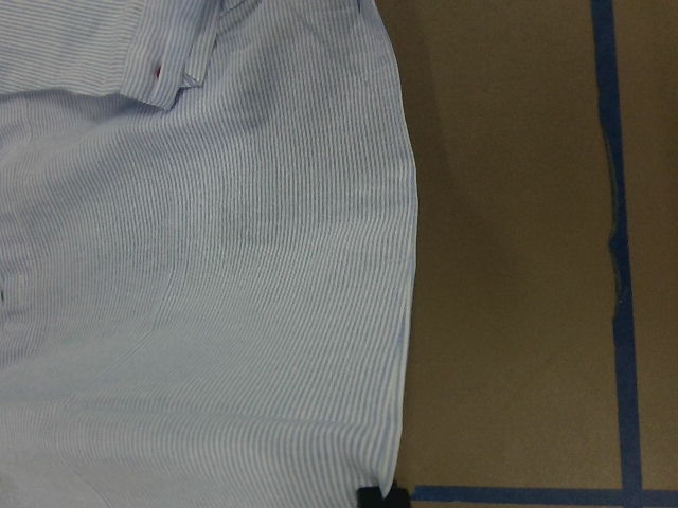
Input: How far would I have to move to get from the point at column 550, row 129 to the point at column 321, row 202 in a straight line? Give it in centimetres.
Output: 12.7 cm.
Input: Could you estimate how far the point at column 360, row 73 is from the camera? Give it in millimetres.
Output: 269 mm.
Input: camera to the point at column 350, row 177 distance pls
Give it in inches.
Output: 10.9 in.
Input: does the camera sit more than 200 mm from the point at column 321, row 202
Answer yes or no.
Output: Yes.
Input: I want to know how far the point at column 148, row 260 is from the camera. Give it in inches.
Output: 12.4 in.
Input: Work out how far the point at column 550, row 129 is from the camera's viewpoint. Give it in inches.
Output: 9.9 in.
